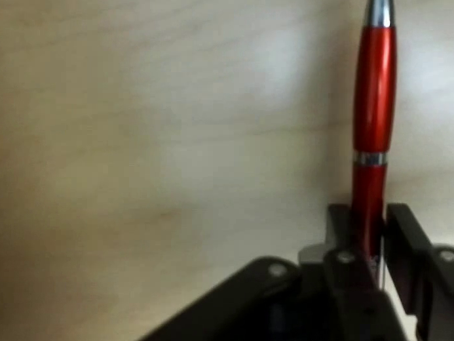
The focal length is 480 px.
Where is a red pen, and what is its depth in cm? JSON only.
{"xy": [376, 58], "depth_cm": 14.1}
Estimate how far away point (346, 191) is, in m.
0.182
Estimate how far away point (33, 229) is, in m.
0.196
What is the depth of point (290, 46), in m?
0.163
